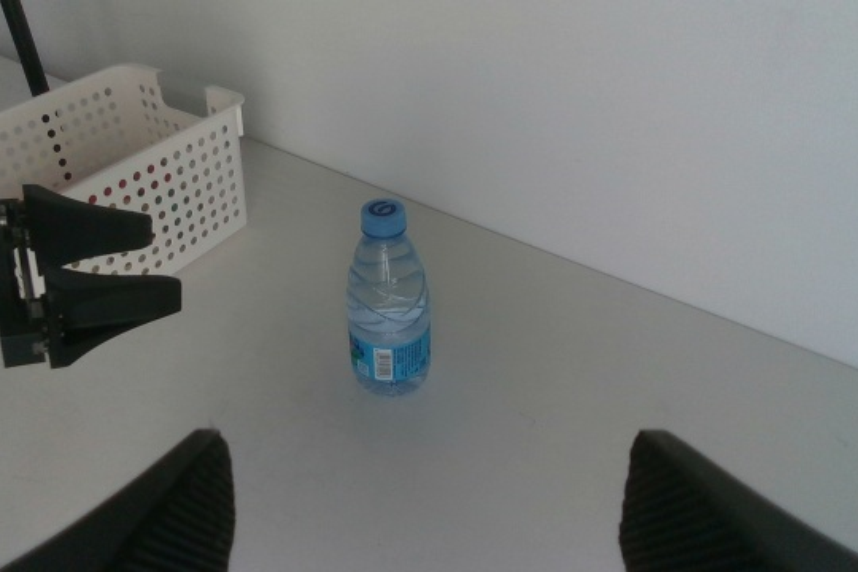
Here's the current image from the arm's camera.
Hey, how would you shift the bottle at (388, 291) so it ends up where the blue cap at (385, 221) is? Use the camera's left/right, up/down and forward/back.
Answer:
0.1 in left; 1.9 in up; 0.7 in back
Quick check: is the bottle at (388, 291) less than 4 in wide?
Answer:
yes
